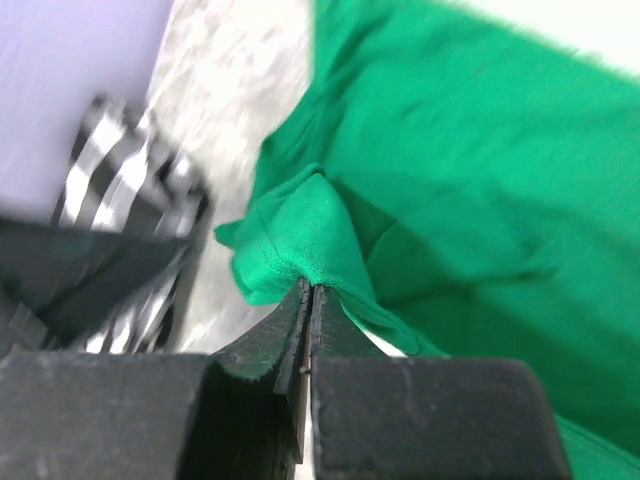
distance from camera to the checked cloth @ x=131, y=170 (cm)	37.1
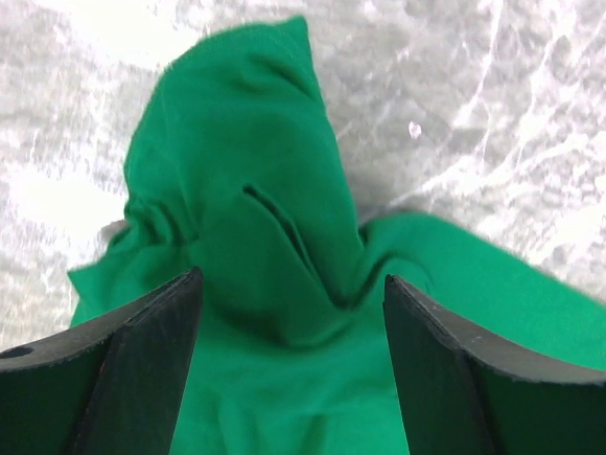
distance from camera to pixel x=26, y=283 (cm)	19.1
